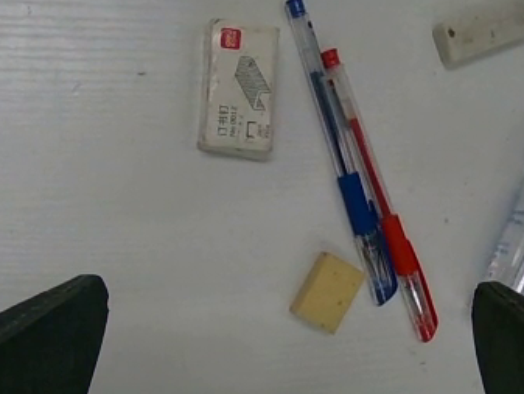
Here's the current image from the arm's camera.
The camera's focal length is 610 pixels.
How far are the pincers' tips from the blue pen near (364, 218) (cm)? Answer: 14.4 centimeters.
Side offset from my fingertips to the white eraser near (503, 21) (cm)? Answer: 10.3 centimeters right.
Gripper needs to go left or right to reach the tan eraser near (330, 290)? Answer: Right.
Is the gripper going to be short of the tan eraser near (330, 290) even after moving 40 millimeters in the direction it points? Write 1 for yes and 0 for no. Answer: 1
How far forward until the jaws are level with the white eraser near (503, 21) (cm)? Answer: 19.1 centimeters.
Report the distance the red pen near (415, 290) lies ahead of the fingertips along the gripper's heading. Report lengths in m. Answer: 0.083 meters.
